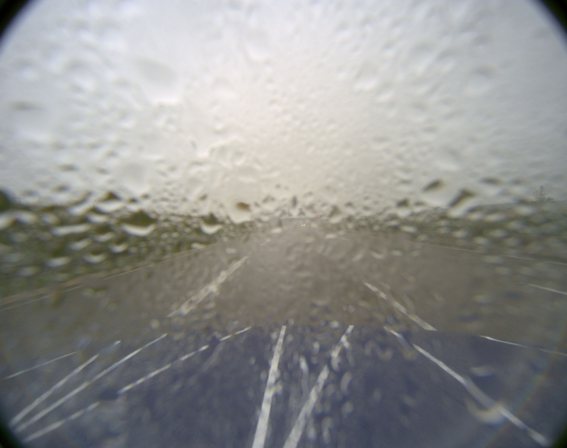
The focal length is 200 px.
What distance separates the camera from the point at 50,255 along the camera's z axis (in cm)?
923

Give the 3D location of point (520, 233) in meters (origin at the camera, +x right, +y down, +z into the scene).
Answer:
(11.14, 0.35, 9.41)

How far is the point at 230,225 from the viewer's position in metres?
40.4

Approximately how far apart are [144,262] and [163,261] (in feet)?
3.25

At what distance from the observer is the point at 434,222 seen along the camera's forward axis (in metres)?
14.9

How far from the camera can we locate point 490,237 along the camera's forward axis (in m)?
10.2

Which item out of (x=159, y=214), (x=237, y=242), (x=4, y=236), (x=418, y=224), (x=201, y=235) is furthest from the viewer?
(x=201, y=235)

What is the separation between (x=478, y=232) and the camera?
11.4m

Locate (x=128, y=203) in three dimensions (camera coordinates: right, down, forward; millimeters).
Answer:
(-14102, -2006, 18013)

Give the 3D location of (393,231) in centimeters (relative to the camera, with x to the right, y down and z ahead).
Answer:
(1077, 56, 1967)

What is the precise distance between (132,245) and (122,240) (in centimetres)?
78

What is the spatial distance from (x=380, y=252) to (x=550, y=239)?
20.0 ft

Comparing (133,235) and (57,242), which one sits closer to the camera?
(57,242)

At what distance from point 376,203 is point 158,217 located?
2324cm

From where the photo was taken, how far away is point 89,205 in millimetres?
15128

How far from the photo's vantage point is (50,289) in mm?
5864

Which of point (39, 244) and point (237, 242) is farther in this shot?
point (237, 242)

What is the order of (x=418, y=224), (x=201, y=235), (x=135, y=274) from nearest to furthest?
(x=135, y=274), (x=418, y=224), (x=201, y=235)

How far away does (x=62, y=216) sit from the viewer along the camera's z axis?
467 inches

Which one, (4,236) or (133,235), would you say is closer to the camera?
(4,236)

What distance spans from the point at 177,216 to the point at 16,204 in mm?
14677

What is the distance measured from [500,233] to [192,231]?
2575 cm

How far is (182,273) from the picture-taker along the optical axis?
724cm
